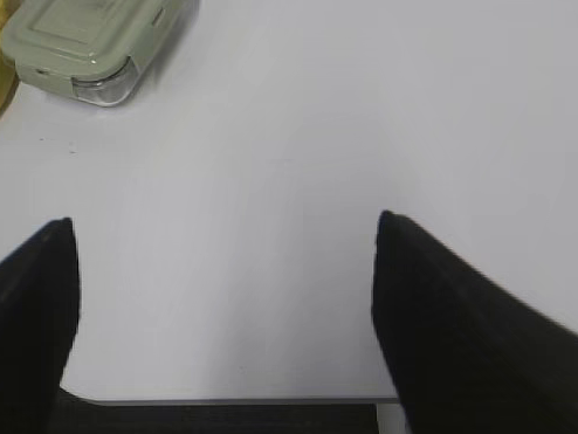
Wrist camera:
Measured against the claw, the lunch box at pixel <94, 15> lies left.
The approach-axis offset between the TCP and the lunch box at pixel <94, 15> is 313 mm.
